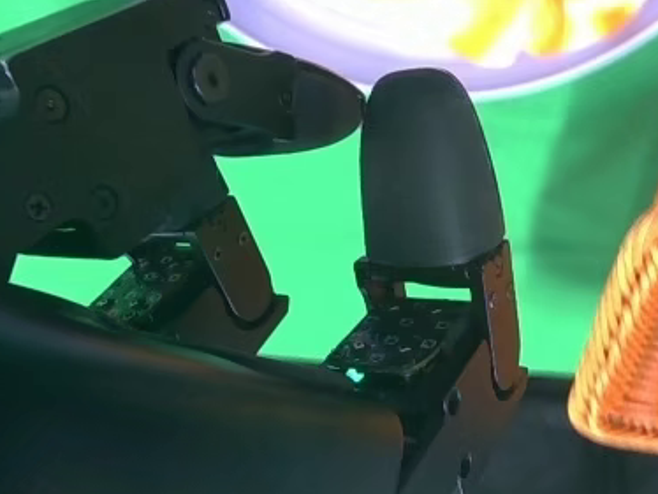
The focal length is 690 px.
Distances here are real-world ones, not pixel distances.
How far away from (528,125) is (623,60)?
0.154 ft

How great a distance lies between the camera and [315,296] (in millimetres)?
420

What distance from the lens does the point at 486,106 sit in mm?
275

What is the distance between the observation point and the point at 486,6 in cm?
18.9

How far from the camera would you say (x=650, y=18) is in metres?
0.207

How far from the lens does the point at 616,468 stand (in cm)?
76.1

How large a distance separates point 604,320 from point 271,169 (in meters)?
0.167

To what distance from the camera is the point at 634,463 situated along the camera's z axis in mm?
772

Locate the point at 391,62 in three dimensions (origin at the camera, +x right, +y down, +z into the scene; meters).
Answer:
(0.025, -0.071, 0.264)

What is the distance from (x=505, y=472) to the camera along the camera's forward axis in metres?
0.782

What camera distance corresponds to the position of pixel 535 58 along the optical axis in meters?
0.226

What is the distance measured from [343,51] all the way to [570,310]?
0.674 feet

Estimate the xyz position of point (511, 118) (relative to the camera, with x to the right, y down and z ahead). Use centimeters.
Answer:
(7.5, -5.3, 27.7)

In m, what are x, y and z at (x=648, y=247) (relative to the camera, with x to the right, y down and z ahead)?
(0.114, 0.000, 0.232)

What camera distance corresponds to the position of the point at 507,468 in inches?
30.86
